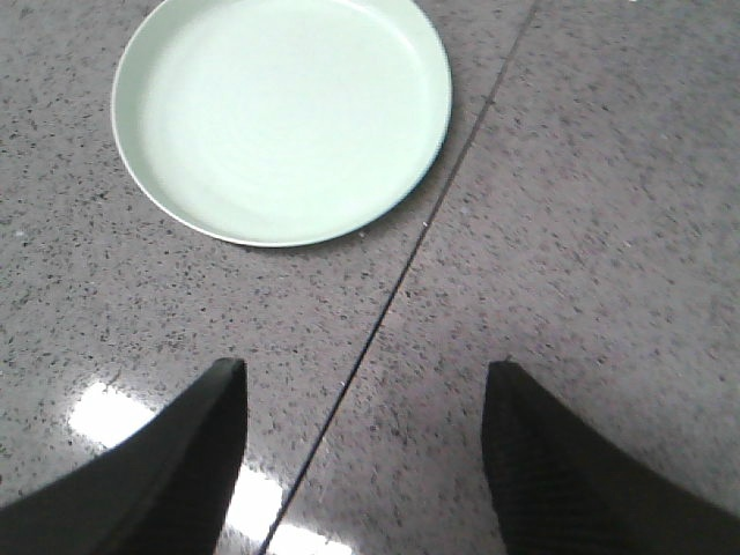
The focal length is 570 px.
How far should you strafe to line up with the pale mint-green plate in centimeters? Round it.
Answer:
left: 5
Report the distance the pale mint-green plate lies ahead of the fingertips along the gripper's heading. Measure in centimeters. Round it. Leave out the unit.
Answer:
24
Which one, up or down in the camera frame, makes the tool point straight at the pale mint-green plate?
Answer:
up
